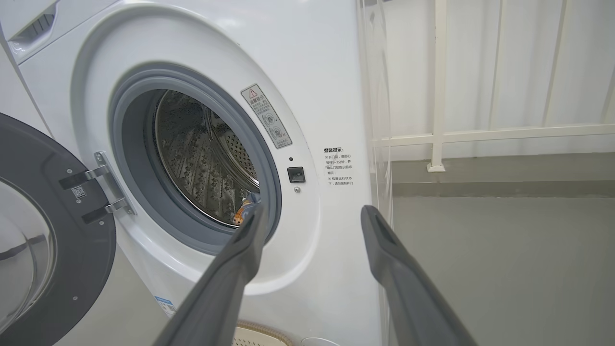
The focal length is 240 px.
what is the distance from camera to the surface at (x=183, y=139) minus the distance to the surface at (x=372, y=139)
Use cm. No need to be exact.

Around 38 cm

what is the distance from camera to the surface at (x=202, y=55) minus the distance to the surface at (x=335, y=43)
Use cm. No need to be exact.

Around 7 cm

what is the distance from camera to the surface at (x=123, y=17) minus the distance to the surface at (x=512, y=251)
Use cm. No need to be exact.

Around -38 cm

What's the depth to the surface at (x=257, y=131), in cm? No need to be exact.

Around 30 cm

